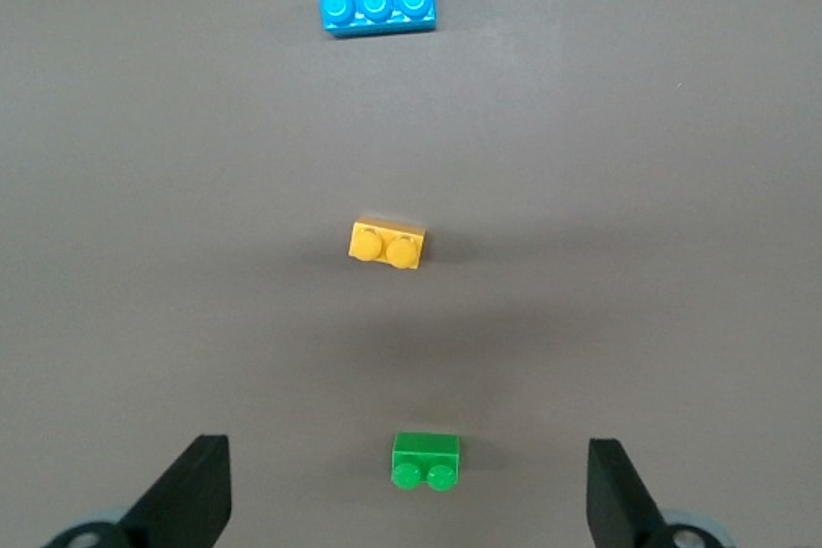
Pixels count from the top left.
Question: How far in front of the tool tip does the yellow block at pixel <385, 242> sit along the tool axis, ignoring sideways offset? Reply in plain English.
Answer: To be level with the yellow block at pixel <385, 242>, the gripper must still advance 0.370 metres.

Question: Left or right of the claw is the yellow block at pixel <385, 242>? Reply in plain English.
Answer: To bring the tool in line with the yellow block at pixel <385, 242>, nudge it left.

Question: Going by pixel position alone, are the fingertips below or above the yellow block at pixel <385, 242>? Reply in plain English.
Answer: In the picture, the fingertips are below the yellow block at pixel <385, 242>.

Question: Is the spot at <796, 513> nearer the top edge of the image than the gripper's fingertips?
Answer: No.

